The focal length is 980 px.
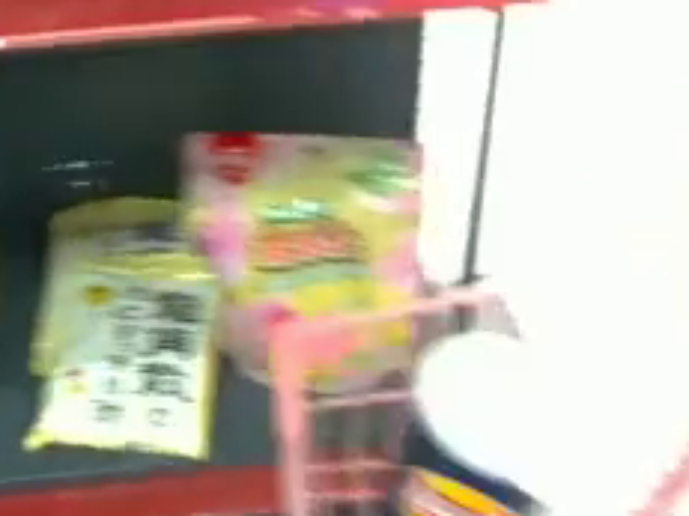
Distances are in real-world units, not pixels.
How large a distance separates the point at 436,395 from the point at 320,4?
183 millimetres

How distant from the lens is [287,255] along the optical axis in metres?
0.691

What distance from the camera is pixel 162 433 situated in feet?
2.319

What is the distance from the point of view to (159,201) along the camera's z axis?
88.6 cm

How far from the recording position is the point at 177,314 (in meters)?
0.777

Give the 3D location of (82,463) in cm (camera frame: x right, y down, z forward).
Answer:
(-19.2, 15.2, 70.5)

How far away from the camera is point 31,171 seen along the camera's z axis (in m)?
0.856

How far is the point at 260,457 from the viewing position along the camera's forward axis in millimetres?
709

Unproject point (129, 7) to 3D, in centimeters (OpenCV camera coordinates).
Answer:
(-9.4, -10.9, 42.7)

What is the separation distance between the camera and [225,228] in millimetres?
688

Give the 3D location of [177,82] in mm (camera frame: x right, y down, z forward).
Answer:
(-141, -147, 825)

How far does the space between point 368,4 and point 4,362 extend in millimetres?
466

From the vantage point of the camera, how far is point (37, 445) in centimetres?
70.4

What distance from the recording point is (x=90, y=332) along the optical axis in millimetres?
760

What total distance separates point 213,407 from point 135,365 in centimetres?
6.7

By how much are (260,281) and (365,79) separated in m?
0.238

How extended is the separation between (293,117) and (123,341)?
24.9 centimetres
